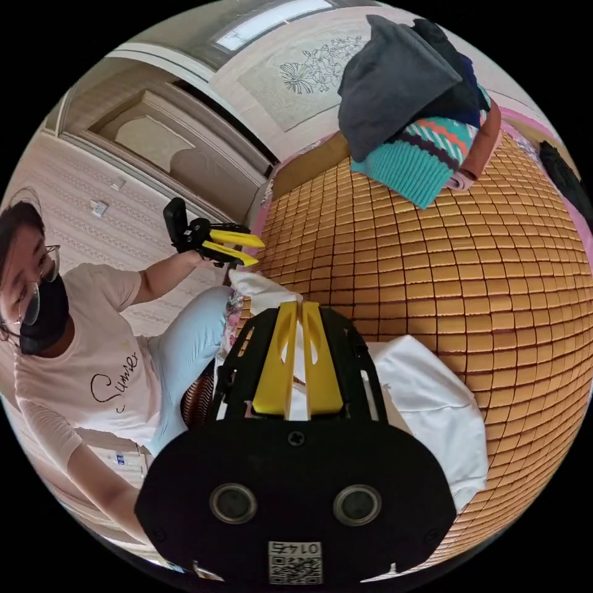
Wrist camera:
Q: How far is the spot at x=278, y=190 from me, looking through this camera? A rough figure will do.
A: 54 centimetres.
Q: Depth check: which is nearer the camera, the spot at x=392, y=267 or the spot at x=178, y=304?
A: The spot at x=392, y=267.
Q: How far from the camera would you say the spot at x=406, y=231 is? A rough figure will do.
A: 27 centimetres.
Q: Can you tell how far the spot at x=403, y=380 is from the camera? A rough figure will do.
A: 20 centimetres.
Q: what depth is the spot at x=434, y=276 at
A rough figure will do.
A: 22 centimetres.
